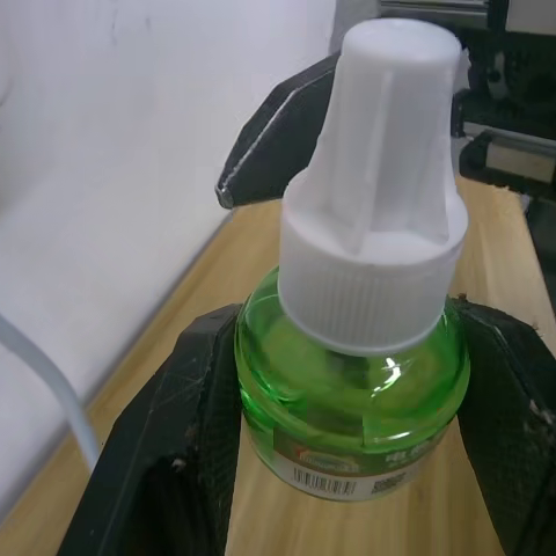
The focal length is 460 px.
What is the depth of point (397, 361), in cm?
7.0
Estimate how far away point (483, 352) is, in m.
0.075
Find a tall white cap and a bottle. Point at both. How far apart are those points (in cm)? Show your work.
Tall white cap: at (374, 219), depth ≈ 5.8 cm
Bottle: at (351, 358), depth ≈ 6.8 cm
Difference in the image plane ≈ 1.9 cm
Depth difference = 6.8 - 5.8 = 1.0 cm
Distance = √(difference in the image plane² + depth difference²) = √(1.9² + 1.0²) = 2.1 cm
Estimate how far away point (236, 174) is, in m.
0.086
